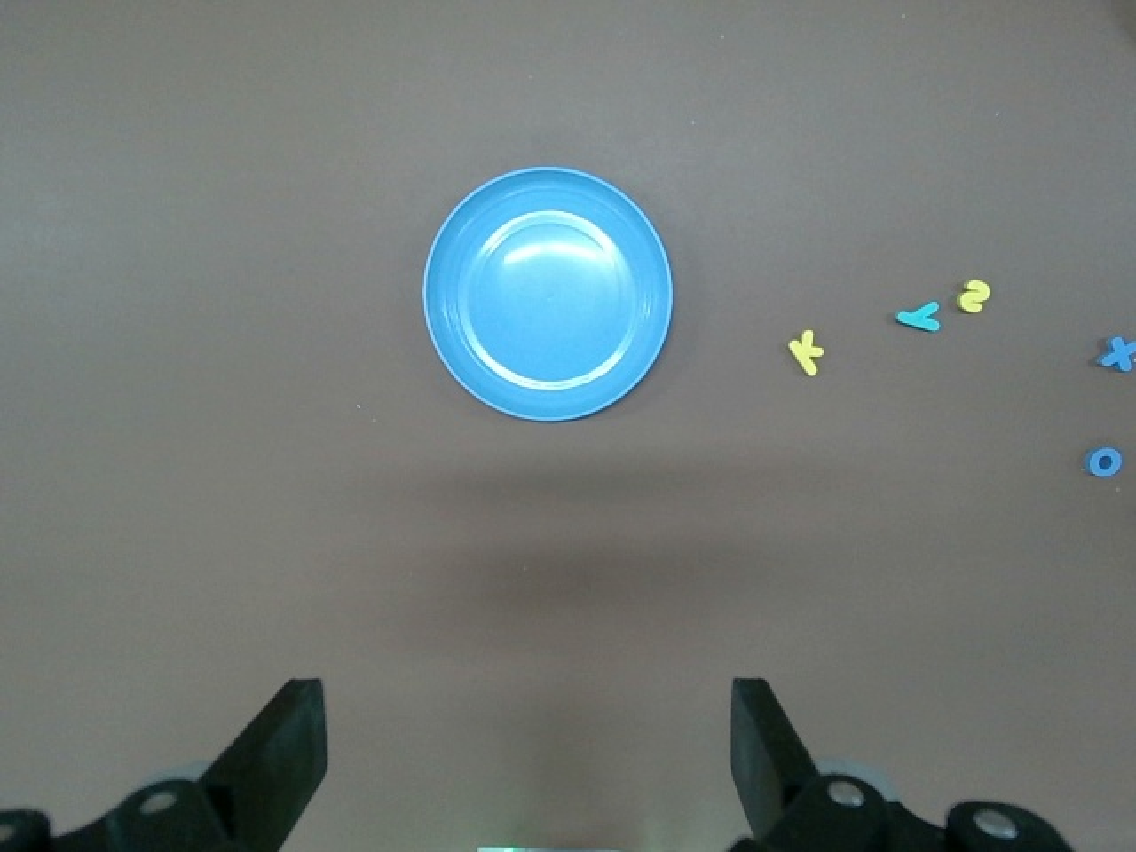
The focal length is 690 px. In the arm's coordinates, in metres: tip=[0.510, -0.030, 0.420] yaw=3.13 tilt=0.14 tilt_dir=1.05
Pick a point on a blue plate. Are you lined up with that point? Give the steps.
Blue plate: pixel (545, 291)
Where the gripper would land: (595, 404)
Offset right in the picture ≈ -0.040 m
Offset up in the picture ≈ 0.091 m
Picture right, in the arm's axes = (cos(yaw), sin(yaw)) = (cos(3.13), sin(3.13)) = (-1.000, 0.012)
Picture up, in the arm's axes = (-sin(yaw), cos(yaw)) = (-0.012, -1.000)
Move = offset right × picture right + offset up × picture up = -0.040 × (-1.000, 0.012) + 0.091 × (-0.012, -1.000) = (0.039, -0.091) m
Target = tip + move = (0.510, -0.030) + (0.039, -0.091) = (0.549, -0.121) m
Distance to move = √(0.039² + (-0.091)²) = 0.099 m
Lined up (within 0.02 m)? 0.099 ≥ 0.02, so no
